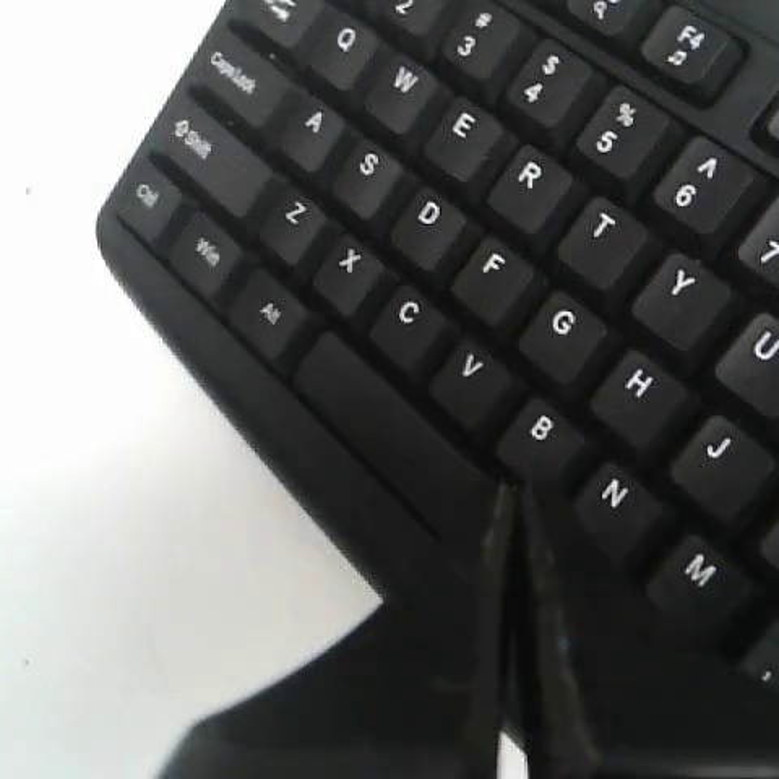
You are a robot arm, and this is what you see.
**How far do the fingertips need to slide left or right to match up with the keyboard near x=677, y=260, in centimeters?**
3.1 cm to the right, roughly.

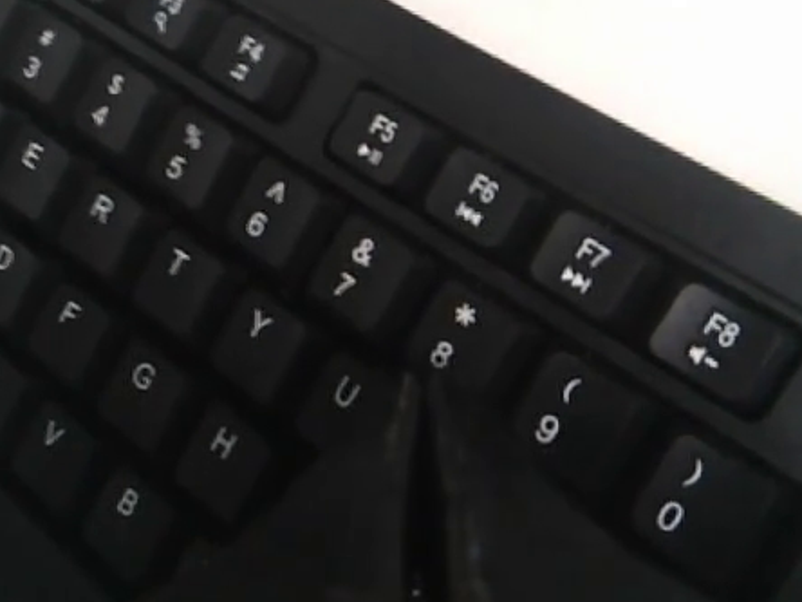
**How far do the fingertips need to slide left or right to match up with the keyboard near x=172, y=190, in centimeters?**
4.2 cm to the left, roughly.

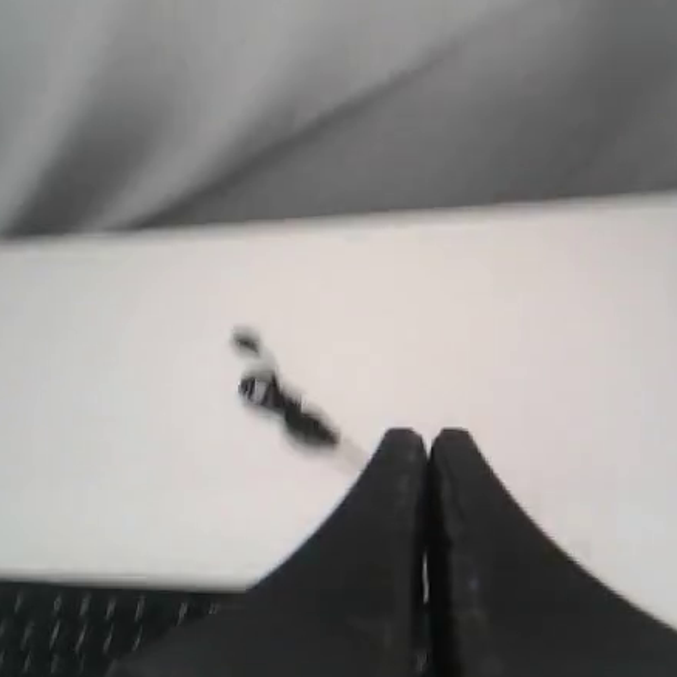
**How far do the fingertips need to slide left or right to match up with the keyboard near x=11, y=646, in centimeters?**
23.6 cm to the left, roughly.

